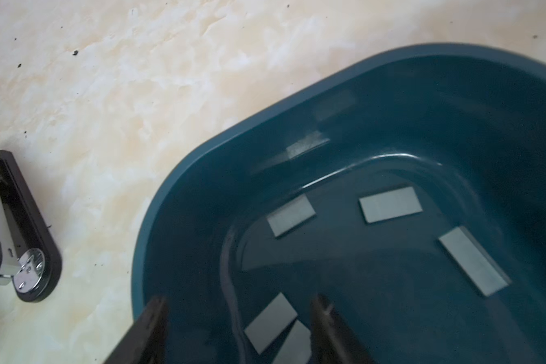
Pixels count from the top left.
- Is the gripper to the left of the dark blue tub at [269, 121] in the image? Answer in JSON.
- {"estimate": true}
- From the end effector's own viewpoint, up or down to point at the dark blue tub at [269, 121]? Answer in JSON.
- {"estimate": "up"}
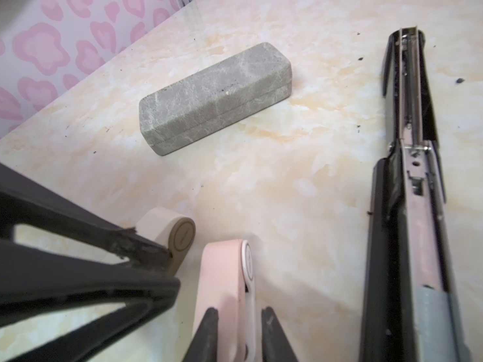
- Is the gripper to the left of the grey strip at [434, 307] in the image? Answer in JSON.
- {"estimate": true}
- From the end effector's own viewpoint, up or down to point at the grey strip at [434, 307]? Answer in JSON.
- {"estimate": "up"}
